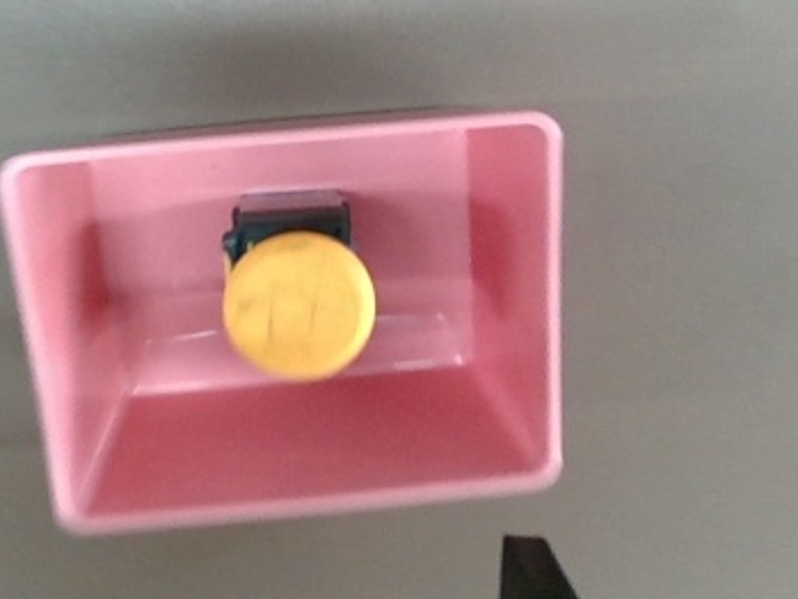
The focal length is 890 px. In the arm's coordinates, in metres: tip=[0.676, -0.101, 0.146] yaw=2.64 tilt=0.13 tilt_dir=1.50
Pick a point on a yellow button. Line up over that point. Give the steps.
Yellow button: at (298, 307)
Where the gripper would land: (249, 308)
Error right in the image ≈ 0.013 m
Error up in the image ≈ 0.026 m
Image right, in the arm's axes = (cos(yaw), sin(yaw)) = (cos(2.64), sin(2.64)) = (-0.877, 0.481)
Image up, in the arm's axes = (-sin(yaw), cos(yaw)) = (-0.481, -0.877)
Move = error right × image right + error up × image up = 0.013 × (-0.877, 0.481) + 0.026 × (-0.481, -0.877) = (-0.024, -0.017) m
Goal = tip + move = (0.676, -0.101) + (-0.024, -0.017) = (0.652, -0.118) m
Length of the move = √((-0.024)² + (-0.017)²) = 0.029 m
Lined up before moving (within 0.02 m)? 0.029 ≥ 0.02, so no
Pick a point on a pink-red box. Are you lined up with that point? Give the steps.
Pink-red box: at (506, 302)
Where the gripper would land: (249, 308)
Error right in the image ≈ 0.082 m
Error up in the image ≈ 0.009 m
Image right, in the arm's axes = (cos(yaw), sin(yaw)) = (cos(2.64), sin(2.64)) = (-0.877, 0.481)
Image up, in the arm's axes = (-sin(yaw), cos(yaw)) = (-0.481, -0.877)
Move = error right × image right + error up × image up = 0.082 × (-0.877, 0.481) + 0.009 × (-0.481, -0.877) = (-0.076, 0.032) m
Goal = tip + move = (0.676, -0.101) + (-0.076, 0.032) = (0.600, -0.069) m
Length of the move = √((-0.076)² + 0.032²) = 0.082 m
Lined up (within 0.02 m)? 0.082 ≥ 0.02, so no
